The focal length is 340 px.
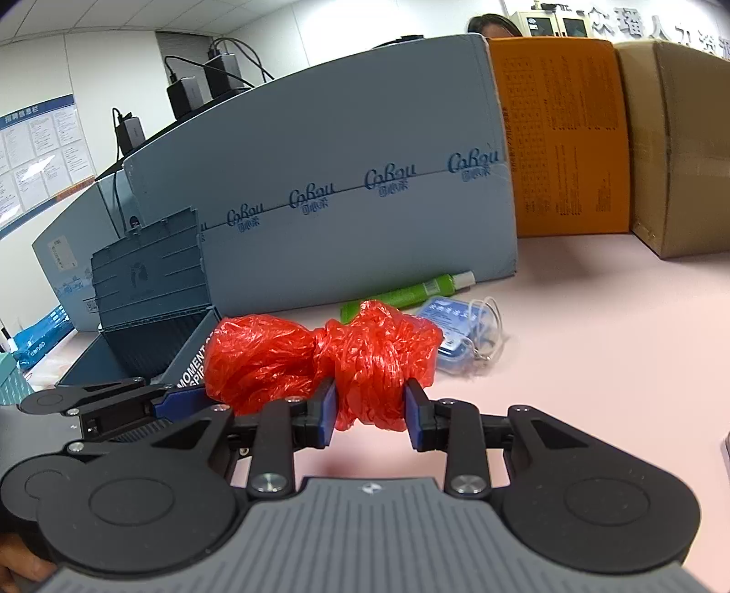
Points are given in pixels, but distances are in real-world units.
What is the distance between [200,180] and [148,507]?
0.404 meters

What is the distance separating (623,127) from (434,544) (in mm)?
517

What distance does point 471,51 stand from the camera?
25.2cm

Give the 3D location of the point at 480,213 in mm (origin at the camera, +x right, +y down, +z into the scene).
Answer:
(120, -96, 344)

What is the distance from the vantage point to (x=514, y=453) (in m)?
0.077

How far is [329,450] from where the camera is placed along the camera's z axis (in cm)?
24.7

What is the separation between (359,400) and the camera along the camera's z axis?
5.18 inches

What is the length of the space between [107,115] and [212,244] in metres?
2.772

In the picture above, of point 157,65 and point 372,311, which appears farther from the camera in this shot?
point 157,65

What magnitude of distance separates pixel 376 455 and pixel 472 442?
18.2 cm

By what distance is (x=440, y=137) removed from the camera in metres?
0.306

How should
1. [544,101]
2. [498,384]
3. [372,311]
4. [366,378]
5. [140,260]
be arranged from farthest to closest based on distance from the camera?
[544,101] → [140,260] → [498,384] → [372,311] → [366,378]

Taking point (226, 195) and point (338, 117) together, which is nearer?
point (338, 117)

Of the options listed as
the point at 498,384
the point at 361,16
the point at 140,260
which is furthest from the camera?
the point at 361,16

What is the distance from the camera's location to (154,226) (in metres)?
0.306

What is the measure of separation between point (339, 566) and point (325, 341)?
0.115 metres

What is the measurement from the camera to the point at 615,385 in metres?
0.215

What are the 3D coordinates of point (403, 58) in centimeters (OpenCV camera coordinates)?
(3.3, -23.7, 26.7)

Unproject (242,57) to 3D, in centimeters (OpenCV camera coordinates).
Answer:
(-163.0, -313.0, 327.5)

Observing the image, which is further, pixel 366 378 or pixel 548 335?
pixel 548 335

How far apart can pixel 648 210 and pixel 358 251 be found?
1.320 feet

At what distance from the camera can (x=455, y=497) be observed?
5.4cm

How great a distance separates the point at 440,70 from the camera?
0.880ft
